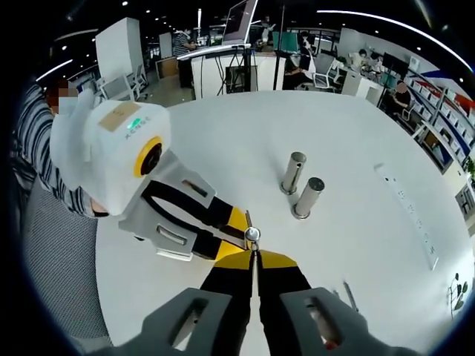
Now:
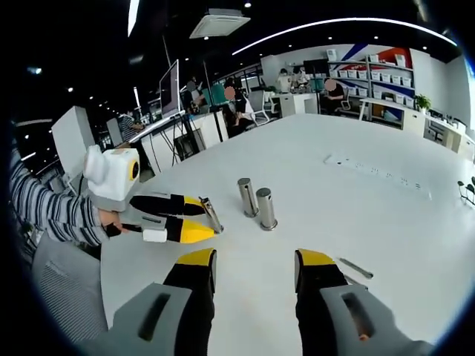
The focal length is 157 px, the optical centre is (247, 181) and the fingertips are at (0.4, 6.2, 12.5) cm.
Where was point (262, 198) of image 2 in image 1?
[312, 190]
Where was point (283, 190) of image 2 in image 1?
[328, 178]
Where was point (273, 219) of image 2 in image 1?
[308, 210]
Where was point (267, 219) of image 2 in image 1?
[303, 207]
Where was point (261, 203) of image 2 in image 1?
[308, 192]
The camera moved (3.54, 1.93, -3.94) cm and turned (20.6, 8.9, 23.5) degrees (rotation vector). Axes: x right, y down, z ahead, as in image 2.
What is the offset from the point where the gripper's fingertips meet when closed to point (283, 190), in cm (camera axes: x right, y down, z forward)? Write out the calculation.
In image 1: (328, 178)
Lens distortion: too large to triangulate
Estimated depth: about 29.8 cm
Right of the camera: about 7.0 cm
Down from the camera: about 1.7 cm
Offset = (right, down, depth) - fingertips = (7.0, 1.7, 29.8) - (0.4, 6.2, 12.5) = (6.6, -4.5, 17.3) cm
Between the fingers? no
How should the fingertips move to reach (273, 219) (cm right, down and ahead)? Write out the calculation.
In image 1: (308, 210)
Lens distortion: too large to triangulate
Estimated depth: about 21.9 cm
Right of the camera: about 3.7 cm
Down from the camera: about 5.5 cm
Offset = (right, down, depth) - fingertips = (3.7, 5.5, 21.9) - (0.4, 6.2, 12.5) = (3.3, -0.7, 9.4) cm
Between the fingers? no
